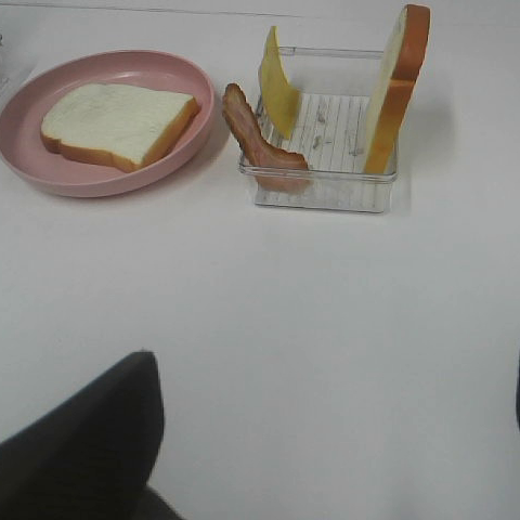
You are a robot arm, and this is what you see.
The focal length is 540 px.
**Question:** Where is the bacon strip seen at 264,156 left-right relative to the gripper fingers, and how far, in cm?
**Answer:** 4.9 cm to the left

**Question:** Robot, how far forward along the tool axis is the bacon strip seen at 264,156 from your fingertips, in cm?
**Answer:** about 35.4 cm

